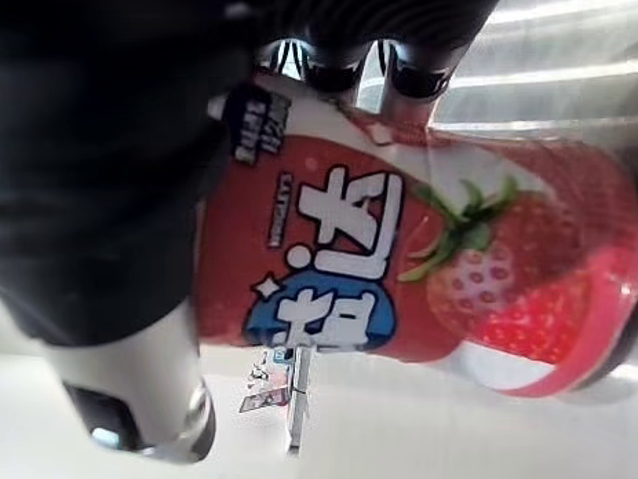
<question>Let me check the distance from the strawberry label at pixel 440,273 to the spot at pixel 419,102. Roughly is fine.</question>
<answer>6 cm</answer>
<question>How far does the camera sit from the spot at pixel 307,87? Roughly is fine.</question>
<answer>9 cm</answer>
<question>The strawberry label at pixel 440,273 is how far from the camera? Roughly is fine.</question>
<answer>9 cm</answer>
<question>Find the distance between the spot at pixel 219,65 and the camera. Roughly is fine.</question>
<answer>5 cm</answer>
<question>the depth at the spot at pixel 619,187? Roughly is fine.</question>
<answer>10 cm</answer>
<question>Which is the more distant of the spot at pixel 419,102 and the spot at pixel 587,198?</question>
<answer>The spot at pixel 419,102</answer>
